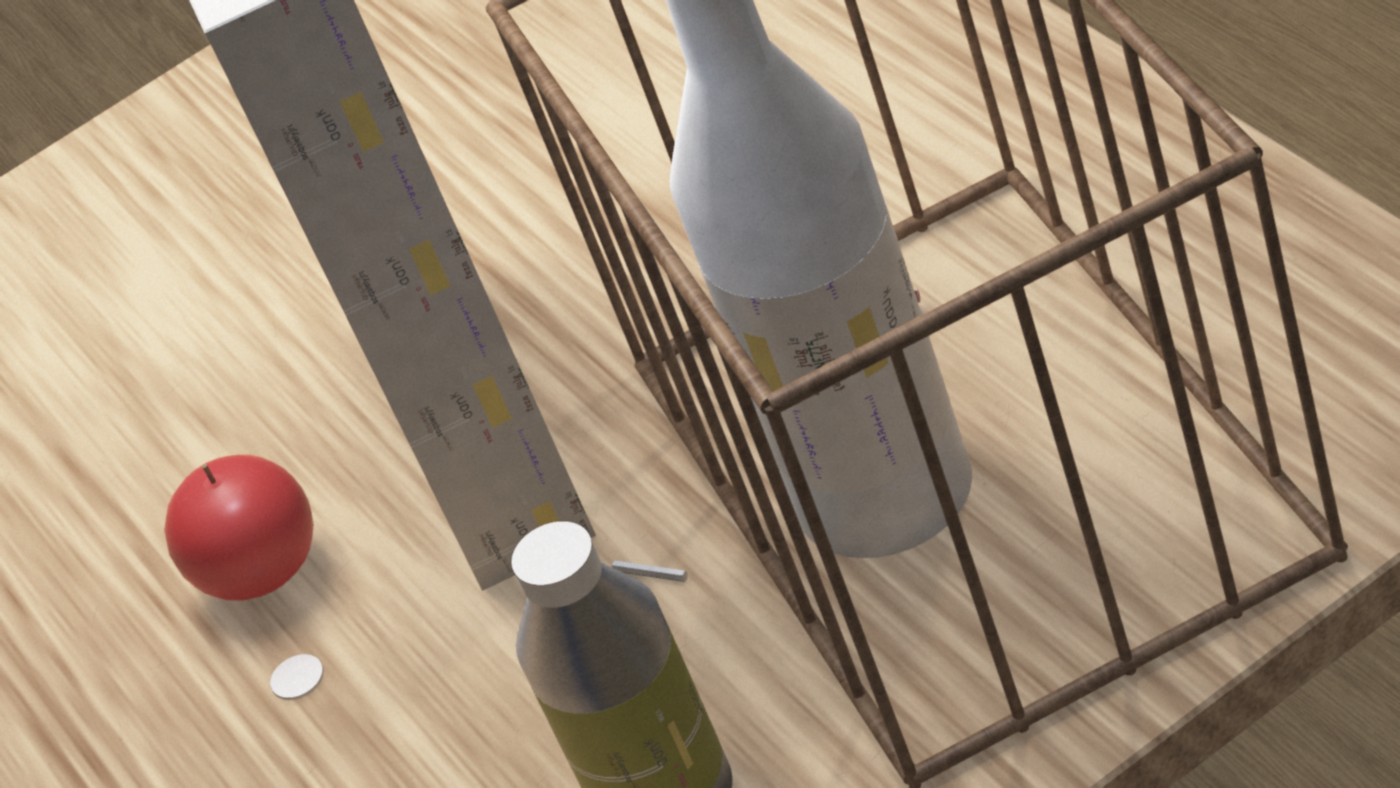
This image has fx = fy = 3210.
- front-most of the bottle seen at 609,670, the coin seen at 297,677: bottle
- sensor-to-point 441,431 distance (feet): 4
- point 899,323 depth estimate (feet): 4
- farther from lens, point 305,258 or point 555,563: point 305,258
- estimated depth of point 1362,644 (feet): 7
